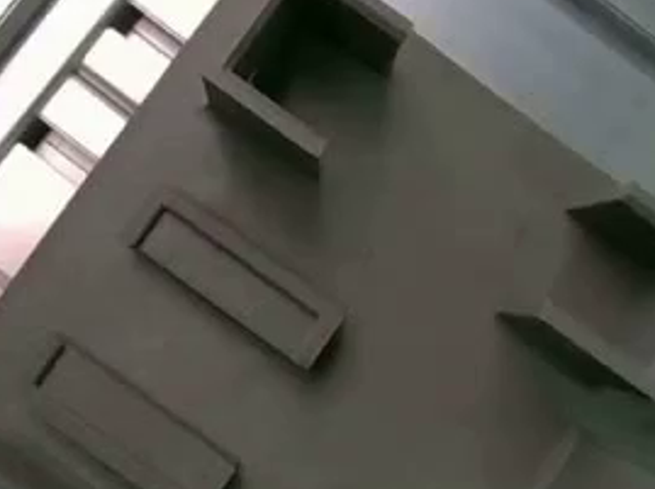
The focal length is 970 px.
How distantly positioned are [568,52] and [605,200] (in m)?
0.054

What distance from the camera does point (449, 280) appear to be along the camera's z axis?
0.253 metres

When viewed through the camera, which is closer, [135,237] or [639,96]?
[135,237]

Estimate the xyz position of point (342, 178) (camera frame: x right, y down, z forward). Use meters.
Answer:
(0.004, -0.017, 0.252)

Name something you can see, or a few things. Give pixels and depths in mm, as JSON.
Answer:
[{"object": "grey plastic tray", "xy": [476, 358], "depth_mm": 254}]

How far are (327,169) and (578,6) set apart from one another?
0.084 m

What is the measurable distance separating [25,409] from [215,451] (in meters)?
0.051

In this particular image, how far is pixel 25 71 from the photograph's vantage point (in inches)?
9.99

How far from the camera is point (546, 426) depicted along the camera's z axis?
25.5cm

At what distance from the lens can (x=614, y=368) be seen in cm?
21.5

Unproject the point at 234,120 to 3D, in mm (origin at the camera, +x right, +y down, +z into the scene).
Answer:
(-23, -31, 243)

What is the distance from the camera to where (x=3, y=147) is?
0.833ft

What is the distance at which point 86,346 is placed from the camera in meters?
0.247

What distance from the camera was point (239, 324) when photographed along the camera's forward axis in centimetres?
25.0

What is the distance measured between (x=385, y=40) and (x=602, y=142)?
75 mm

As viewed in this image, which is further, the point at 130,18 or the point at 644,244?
the point at 130,18

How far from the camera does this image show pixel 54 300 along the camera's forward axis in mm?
247
